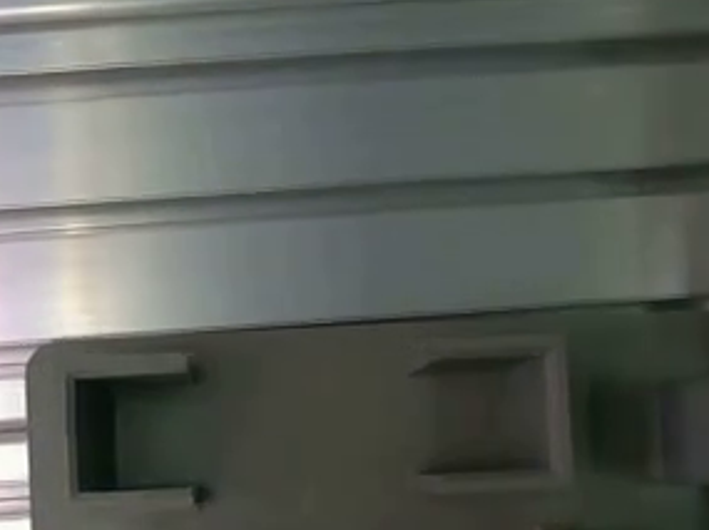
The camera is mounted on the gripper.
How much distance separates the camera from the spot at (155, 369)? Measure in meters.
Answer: 0.236
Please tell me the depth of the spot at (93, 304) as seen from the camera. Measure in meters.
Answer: 0.279
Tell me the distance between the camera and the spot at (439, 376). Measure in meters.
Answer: 0.281
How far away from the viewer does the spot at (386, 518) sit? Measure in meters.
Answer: 0.273
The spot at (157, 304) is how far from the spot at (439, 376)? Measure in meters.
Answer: 0.083
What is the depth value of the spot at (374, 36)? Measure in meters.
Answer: 0.306
